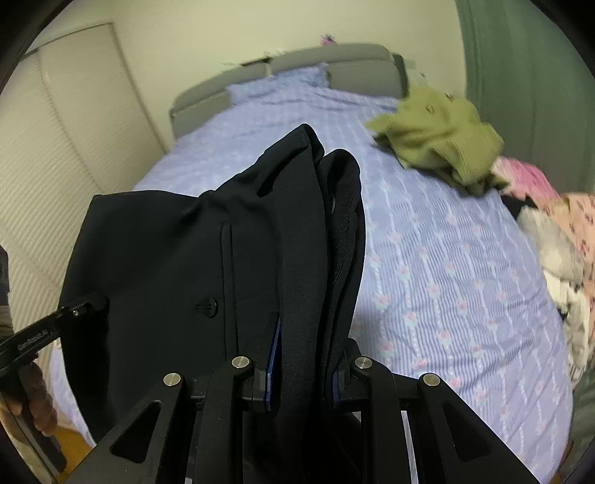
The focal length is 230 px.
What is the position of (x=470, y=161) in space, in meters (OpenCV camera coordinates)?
(0.404, -0.223, 0.398)

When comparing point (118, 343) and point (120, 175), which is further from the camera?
point (120, 175)

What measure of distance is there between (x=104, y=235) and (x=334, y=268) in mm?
223

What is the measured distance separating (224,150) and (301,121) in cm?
40.4

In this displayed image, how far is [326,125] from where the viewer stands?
2.972 feet

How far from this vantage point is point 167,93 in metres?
1.463

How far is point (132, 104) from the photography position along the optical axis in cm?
137.5

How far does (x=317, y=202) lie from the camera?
0.390 feet

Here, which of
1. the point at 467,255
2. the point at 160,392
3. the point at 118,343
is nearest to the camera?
the point at 160,392

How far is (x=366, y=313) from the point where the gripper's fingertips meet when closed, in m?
0.252

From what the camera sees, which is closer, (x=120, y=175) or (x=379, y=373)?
(x=379, y=373)

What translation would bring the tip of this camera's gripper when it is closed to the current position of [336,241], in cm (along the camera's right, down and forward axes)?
(1.7, -4.3, -1.7)

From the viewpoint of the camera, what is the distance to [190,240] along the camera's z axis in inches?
7.97

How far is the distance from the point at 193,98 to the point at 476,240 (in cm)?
197.5

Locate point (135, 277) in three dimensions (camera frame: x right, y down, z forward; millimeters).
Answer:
(-157, 21, 176)

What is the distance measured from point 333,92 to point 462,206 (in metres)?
1.011

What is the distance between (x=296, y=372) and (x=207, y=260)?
142mm

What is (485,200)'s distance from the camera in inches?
17.34

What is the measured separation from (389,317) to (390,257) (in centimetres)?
12.0

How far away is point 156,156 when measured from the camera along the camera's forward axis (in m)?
1.828

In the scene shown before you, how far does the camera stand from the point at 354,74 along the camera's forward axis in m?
1.107

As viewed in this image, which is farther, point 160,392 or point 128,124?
point 128,124

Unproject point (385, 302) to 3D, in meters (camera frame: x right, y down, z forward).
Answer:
(0.141, 0.077, 0.355)

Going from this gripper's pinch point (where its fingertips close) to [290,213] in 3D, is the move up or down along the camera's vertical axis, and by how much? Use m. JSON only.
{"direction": "up", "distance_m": 0.060}

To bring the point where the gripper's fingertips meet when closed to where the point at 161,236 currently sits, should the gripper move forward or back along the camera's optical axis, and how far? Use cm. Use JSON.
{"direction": "forward", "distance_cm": 6.6}

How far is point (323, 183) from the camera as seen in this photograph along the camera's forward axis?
12.6 cm

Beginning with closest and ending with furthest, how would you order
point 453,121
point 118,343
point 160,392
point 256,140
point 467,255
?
point 160,392 → point 118,343 → point 467,255 → point 453,121 → point 256,140
